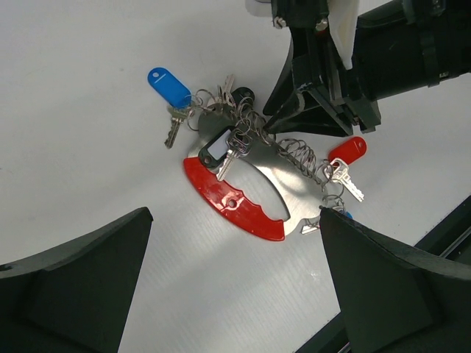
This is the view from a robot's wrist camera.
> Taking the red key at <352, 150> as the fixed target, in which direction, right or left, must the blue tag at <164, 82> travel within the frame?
right
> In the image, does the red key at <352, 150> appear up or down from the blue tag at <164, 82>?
down
